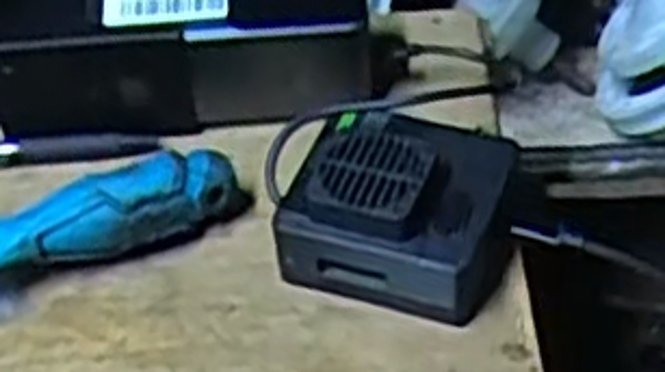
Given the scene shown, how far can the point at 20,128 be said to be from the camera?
562 mm

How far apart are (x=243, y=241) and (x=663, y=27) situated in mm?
303

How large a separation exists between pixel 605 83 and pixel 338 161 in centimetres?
33.5

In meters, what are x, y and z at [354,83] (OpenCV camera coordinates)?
(0.009, -0.042, 0.554)

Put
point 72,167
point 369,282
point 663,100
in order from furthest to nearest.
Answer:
1. point 663,100
2. point 72,167
3. point 369,282

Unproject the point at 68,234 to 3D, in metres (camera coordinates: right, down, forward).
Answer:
(-0.097, 0.018, 0.501)

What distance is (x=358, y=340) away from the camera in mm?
493

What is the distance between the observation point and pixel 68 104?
0.564 m

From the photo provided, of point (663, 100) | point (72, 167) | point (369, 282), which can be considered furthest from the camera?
point (663, 100)

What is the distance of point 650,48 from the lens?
0.718 meters

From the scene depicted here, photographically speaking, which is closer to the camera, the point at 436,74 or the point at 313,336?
the point at 313,336

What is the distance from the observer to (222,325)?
0.502 metres

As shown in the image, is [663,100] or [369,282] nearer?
[369,282]

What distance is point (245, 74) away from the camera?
0.548 metres

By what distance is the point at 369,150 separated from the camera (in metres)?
0.496

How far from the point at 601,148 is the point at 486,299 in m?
0.277

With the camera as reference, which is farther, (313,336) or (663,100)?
(663,100)

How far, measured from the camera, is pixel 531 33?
76.5 cm

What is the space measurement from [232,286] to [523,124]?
32.0 centimetres

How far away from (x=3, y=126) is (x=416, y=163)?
183 mm

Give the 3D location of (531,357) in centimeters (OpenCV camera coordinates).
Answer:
(7.2, 6.2, 48.2)

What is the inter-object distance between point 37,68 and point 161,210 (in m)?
0.090

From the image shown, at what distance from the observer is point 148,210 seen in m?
0.505
